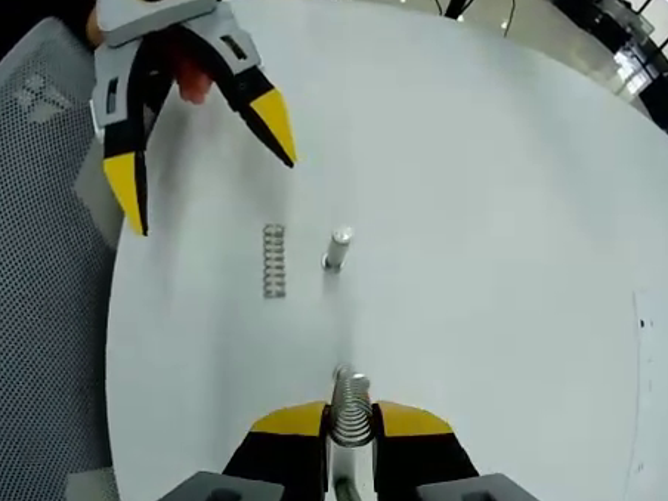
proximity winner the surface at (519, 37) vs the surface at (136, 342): surface at (136, 342)
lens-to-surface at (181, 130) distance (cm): 26
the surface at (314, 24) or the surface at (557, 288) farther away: surface at (314, 24)
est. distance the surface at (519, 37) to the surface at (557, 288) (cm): 235
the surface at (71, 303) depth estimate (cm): 19
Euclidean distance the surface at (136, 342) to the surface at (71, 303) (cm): 8
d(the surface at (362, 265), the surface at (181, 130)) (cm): 22
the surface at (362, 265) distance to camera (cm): 23
